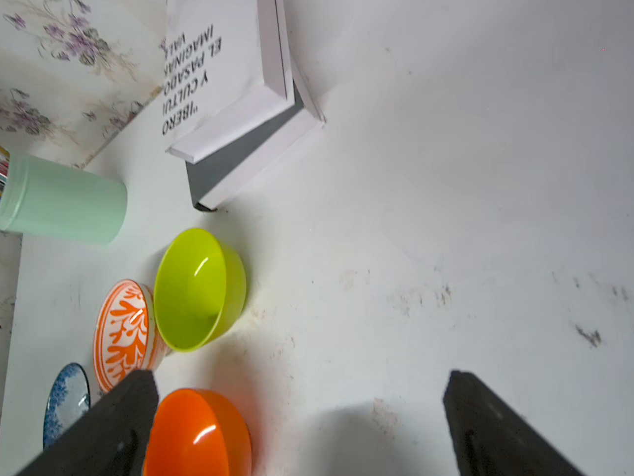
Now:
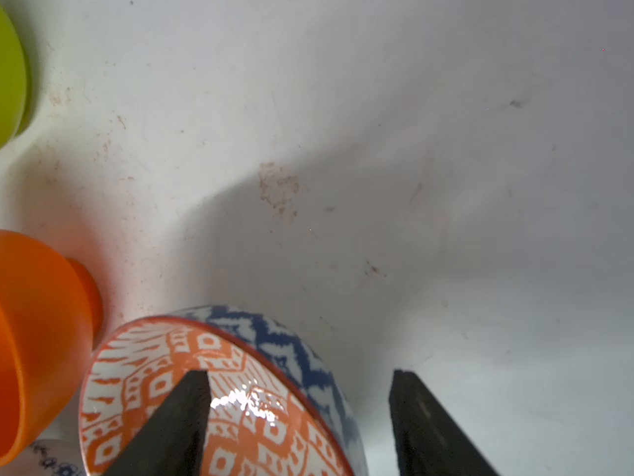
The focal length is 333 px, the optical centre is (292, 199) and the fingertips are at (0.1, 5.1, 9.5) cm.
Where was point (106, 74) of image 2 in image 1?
[289, 312]
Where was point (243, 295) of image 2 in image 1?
out of view
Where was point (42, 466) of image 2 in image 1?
out of view
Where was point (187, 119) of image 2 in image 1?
[333, 356]
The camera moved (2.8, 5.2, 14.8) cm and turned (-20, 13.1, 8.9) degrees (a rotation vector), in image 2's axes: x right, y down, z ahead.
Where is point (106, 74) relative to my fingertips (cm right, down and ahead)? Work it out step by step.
Match in image 1: (289, 312)
Lens distortion: small, but non-square pixels can throw off triangulation
Depth by eye ≈ 17.2 cm
Right of the camera ≈ -9.7 cm
Down from the camera ≈ -6.0 cm
Offset = (right, down, depth) − fingertips = (-9.7, -6.0, 17.2) − (0.1, 5.1, 9.5) = (-9.8, -11.1, 7.7) cm
Would the fingertips close on that exact spot? no
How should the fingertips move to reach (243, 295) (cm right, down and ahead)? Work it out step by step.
Match in image 1: out of view, so can't triangulate
Depth by eye ≈ 15.9 cm
Right of the camera ≈ -2.3 cm
Down from the camera ≈ 4.2 cm
Offset = (right, down, depth) − fingertips = (-2.3, 4.2, 15.9) − (0.1, 5.1, 9.5) = (-2.4, -0.9, 6.4) cm
Would the fingertips close on that exact spot? no
